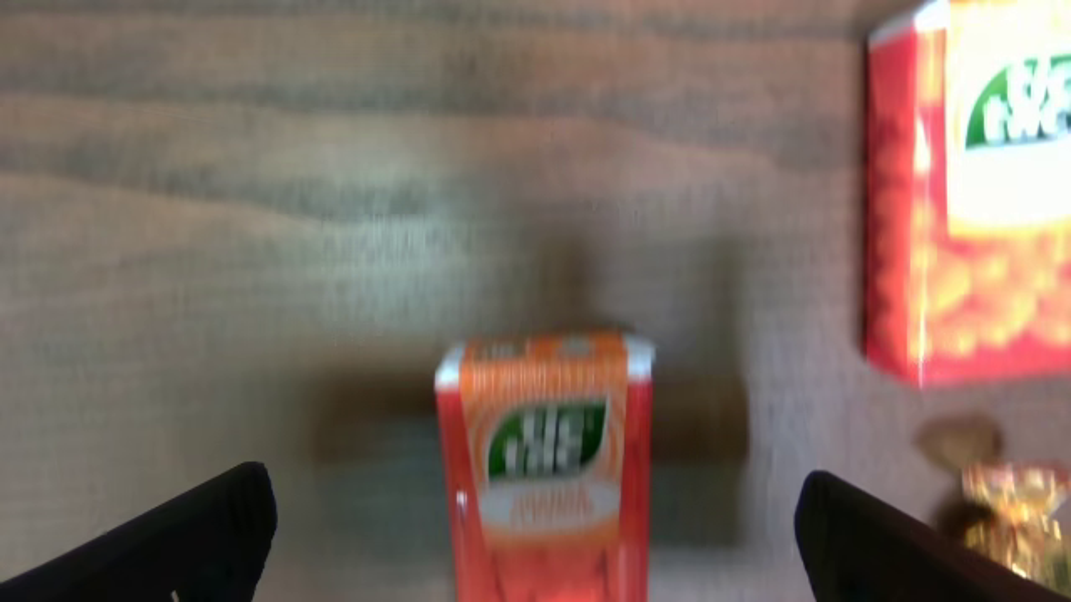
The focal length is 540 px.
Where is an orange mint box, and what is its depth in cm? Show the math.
Location: (544, 395)
Edges: (445, 467), (648, 467)
Apparent size = 648 - 445 = 203 px
Physical size ~ 3.6 cm
Distance from the camera = focal length * physical size / apparent size = 540 * 3.6 / 203 = 9.6 cm
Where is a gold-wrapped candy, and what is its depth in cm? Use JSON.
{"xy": [1021, 490], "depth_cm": 10.2}
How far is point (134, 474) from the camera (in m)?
0.11
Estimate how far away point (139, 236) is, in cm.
10.4
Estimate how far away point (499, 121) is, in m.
0.10
